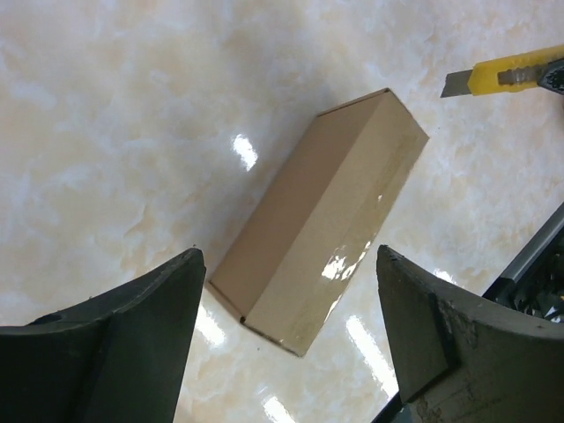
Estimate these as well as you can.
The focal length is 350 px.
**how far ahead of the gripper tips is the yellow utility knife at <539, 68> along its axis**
roughly 4 inches

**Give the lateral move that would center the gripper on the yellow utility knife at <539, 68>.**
6 inches right

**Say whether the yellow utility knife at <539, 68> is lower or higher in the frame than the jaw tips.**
higher

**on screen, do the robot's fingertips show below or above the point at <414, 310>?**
above

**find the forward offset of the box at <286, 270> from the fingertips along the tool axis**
roughly 1 inch

